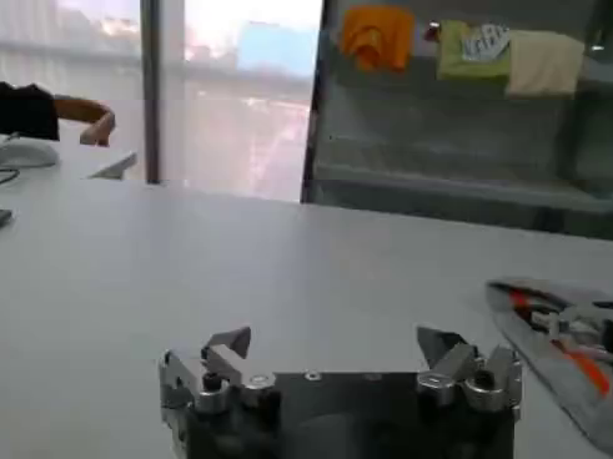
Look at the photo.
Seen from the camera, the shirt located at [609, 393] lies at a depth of 29.7 cm.
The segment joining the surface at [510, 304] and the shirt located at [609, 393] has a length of 14.2 cm.
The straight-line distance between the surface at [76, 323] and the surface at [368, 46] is 98.9 cm.
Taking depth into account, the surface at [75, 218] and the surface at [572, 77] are 123.0 cm apart.
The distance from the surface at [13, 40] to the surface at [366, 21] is 158.1 cm.
